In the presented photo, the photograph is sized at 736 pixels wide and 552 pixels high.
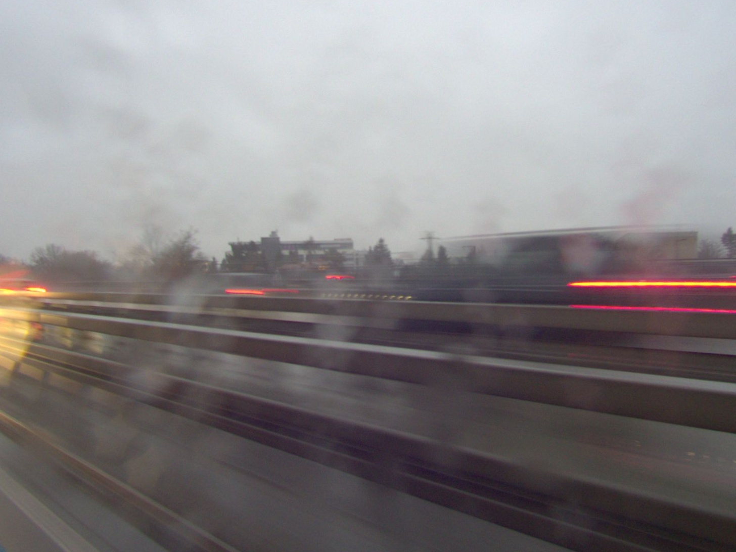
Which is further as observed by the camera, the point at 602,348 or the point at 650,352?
the point at 602,348

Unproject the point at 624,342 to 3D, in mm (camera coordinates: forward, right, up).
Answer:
(3599, 1814, -463)

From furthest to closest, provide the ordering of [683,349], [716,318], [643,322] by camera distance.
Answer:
[683,349] → [643,322] → [716,318]

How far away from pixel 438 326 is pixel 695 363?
185 cm

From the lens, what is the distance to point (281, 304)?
48.5 feet

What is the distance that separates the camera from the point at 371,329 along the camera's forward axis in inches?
206

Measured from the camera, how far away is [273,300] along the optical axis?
48.9 ft

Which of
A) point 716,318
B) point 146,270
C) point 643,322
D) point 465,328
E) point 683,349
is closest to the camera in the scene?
point 716,318

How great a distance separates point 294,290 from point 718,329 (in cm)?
1297

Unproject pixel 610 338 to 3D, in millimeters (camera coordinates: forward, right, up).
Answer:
(3517, 1682, -422)

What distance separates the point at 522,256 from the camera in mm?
6171

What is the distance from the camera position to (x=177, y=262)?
2723 inches

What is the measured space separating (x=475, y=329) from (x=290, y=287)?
11.2m

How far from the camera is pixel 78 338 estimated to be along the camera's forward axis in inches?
366

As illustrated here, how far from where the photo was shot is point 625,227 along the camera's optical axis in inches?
222

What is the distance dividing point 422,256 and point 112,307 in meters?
6.47

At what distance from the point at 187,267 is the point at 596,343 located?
72544 mm

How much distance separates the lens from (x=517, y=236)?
6060 millimetres

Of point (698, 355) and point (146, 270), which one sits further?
point (146, 270)

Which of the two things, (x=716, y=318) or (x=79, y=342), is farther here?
(x=79, y=342)

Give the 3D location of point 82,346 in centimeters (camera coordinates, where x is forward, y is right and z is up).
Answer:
(895, -510, -121)

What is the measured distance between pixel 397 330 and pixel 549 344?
1510 millimetres

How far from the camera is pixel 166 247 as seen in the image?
68895mm
